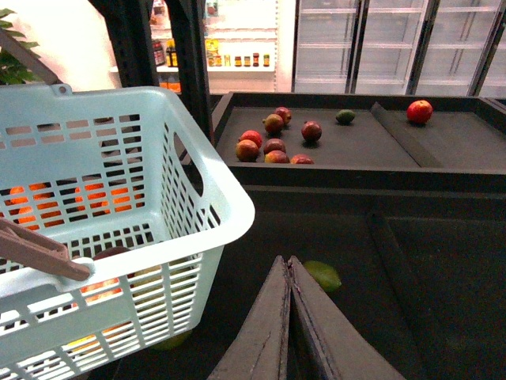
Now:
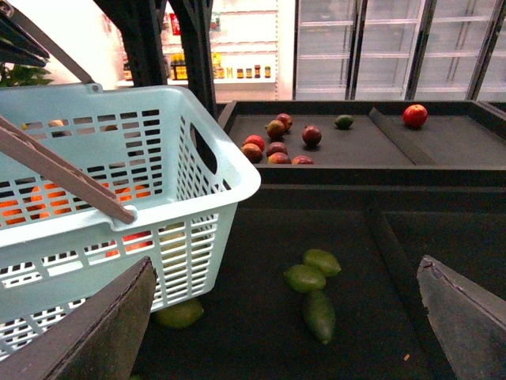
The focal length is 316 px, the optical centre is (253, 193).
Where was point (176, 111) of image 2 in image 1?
[159, 116]
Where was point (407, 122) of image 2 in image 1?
[411, 118]
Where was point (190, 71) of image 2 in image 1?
[181, 62]
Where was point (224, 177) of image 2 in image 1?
[212, 203]
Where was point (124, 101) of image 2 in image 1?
[98, 105]
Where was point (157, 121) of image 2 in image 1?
[138, 127]
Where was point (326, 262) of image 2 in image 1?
[325, 276]
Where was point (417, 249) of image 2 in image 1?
[420, 260]
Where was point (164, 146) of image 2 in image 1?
[146, 155]
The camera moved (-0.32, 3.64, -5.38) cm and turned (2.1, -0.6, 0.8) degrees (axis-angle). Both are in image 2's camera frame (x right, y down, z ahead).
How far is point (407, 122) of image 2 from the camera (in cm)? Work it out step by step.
Same point in image 1: (411, 118)
Lens distortion: small
With the camera's turn undone = (411, 118) rotated by (-2.1, 0.6, -0.8) degrees = (413, 128)
Shift in x = 413 - 407 = 6 px, too small to triangulate
Depth ≈ 138.8 cm
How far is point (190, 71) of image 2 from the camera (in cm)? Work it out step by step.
Same point in image 1: (181, 62)
Lens distortion: small
With the camera's turn undone = (181, 62) rotated by (-2.1, 0.6, -0.8) degrees = (184, 77)
Shift in x = 184 - 190 = -6 px, too small to triangulate
Depth ≈ 81.1 cm
